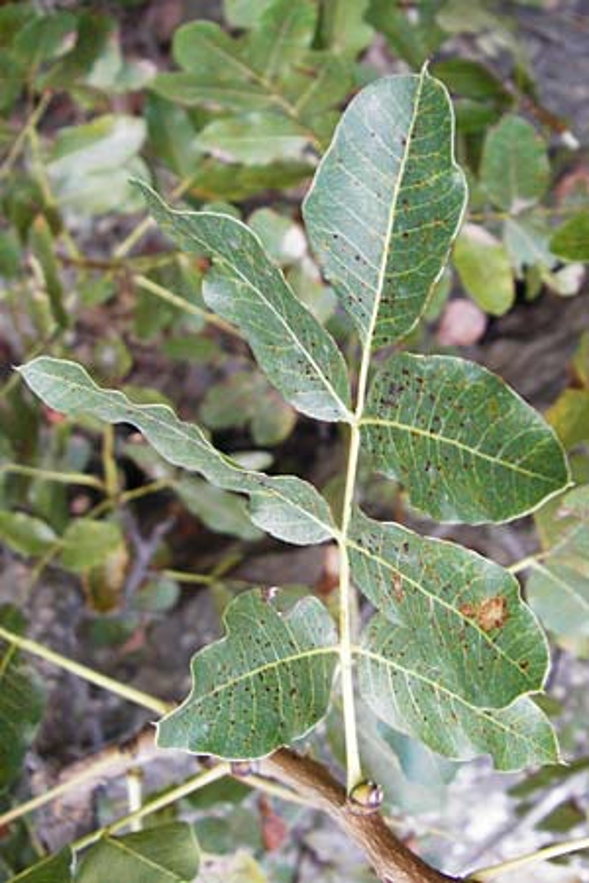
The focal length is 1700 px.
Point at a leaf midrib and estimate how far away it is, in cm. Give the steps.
Location: (267, 301)
Opposite edges: (175, 208), (350, 418)
Apparent span = √((350 - 175)² + (418 - 208)²) = 273 px
Actual span ≈ 5.0 cm
Distance from the camera = focal length × actual span / apparent span = 1700 × 5.0 / 273 = 31.1 cm
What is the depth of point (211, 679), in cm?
31.4
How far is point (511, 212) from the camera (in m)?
0.484
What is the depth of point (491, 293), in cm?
48.5
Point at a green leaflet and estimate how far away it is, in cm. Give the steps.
Location: (185, 452)
Opposite edges: (24, 365), (330, 530)
Apparent span = √((330 - 24)² + (530 - 365)²) = 348 px
Actual span ≈ 6.2 cm
Distance from the camera = focal length × actual span / apparent span = 1700 × 6.2 / 348 = 30.3 cm
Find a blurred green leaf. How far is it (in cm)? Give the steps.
Location: (254, 138)
Opposite edges: (199, 138), (307, 138)
Apparent span = 307 - 199 = 108 px
Actual span ≈ 3.0 cm
Distance from the camera = focal length × actual span / apparent span = 1700 × 3.0 / 108 = 47.2 cm
